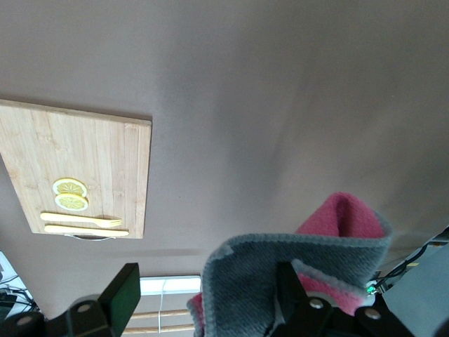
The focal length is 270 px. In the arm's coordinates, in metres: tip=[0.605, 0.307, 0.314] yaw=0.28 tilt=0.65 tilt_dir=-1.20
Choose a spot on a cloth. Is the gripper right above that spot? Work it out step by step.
Cloth: at (335, 252)
Going straight down, the gripper lands at: (208, 268)
Error right in the picture ≈ 0.074 m
Error up in the picture ≈ 0.013 m
Picture right, in the arm's axes = (cos(yaw), sin(yaw)) = (cos(0.28), sin(0.28)) = (0.961, 0.276)
Picture up, in the arm's axes = (-sin(yaw), cos(yaw)) = (-0.276, 0.961)
Move = error right · picture right + error up · picture up = 0.074 · (0.961, 0.276) + 0.013 · (-0.276, 0.961) = (0.068, 0.033) m
Goal = tip + move = (0.605, 0.307) + (0.068, 0.033) = (0.673, 0.340) m
Distance to move = √(0.068² + 0.033²) = 0.076 m
Lined up (within 0.02 m)? 0.076 ≥ 0.02, so no
